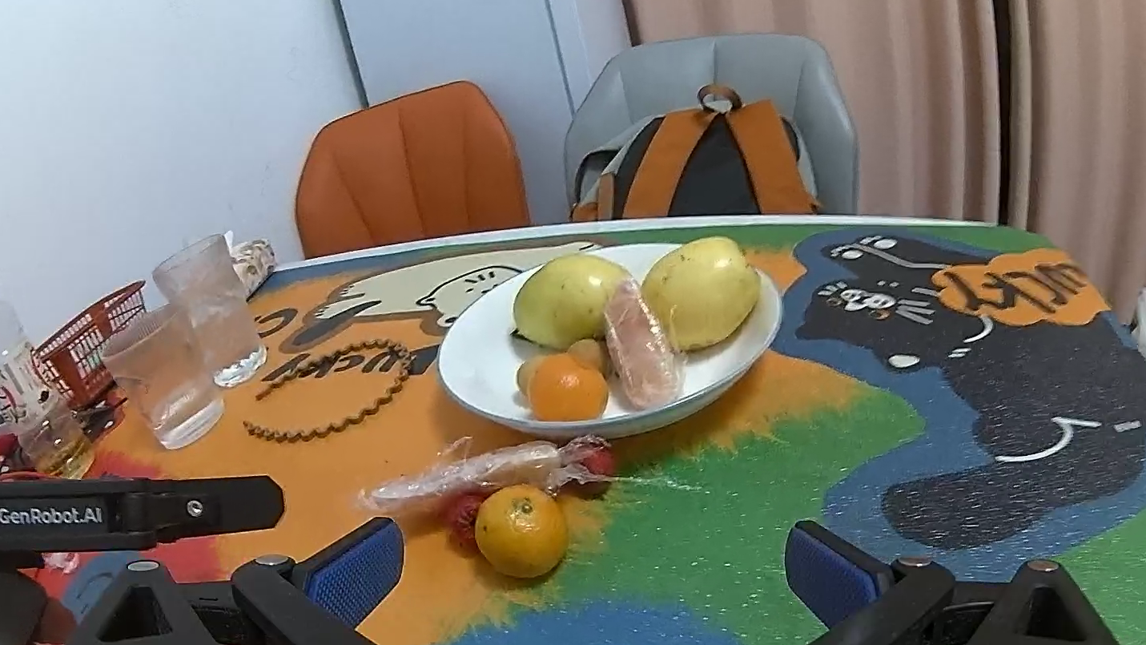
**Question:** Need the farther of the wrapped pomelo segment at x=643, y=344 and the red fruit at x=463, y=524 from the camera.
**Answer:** The wrapped pomelo segment, I'd say.

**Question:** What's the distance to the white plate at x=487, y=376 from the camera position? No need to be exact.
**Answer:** About 36 centimetres from the camera.

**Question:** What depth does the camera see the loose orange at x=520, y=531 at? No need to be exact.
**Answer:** Estimated at 24 centimetres.

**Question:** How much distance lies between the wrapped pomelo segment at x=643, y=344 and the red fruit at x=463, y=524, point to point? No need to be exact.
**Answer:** approx 13 centimetres

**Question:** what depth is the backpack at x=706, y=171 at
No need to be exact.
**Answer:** Its depth is about 78 centimetres.

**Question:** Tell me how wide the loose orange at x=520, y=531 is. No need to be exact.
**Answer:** About 4 centimetres, judging by the image.

